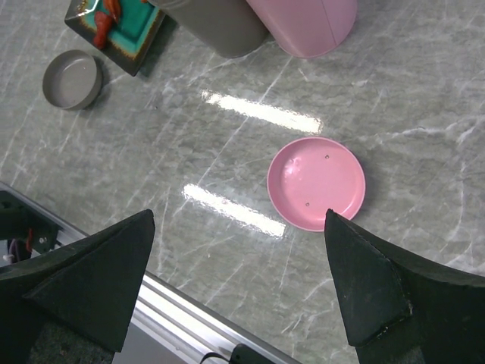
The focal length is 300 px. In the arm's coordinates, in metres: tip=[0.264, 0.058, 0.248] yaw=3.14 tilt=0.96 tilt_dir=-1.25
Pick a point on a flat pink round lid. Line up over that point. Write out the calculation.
Flat pink round lid: pixel (316, 185)
Where the gripper would land: (325, 197)
Offset right in the picture ≈ -0.011 m
Offset up in the picture ≈ 0.016 m
Picture right, in the arm's axes = (cos(yaw), sin(yaw)) = (cos(3.14), sin(3.14)) = (-1.000, 0.002)
Picture up, in the arm's axes = (-sin(yaw), cos(yaw)) = (-0.002, -1.000)
Move = offset right × picture right + offset up × picture up = -0.011 × (-1.000, 0.002) + 0.016 × (-0.002, -1.000) = (0.011, -0.016) m
Target = tip + move = (0.264, 0.058) + (0.011, -0.016) = (0.275, 0.042) m
Distance to move = √(0.011² + (-0.016)²) = 0.019 m
Already lined up (within 0.02 m)? 0.019 < 0.02, so yes
